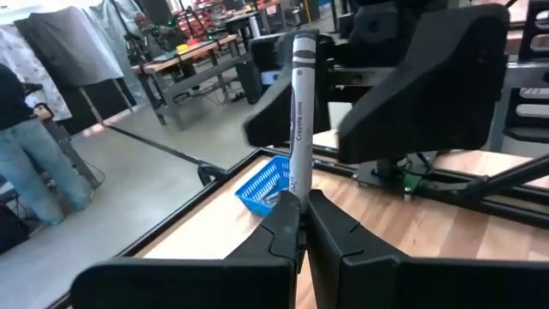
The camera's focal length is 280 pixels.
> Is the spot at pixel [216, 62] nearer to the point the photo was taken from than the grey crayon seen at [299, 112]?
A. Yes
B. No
B.
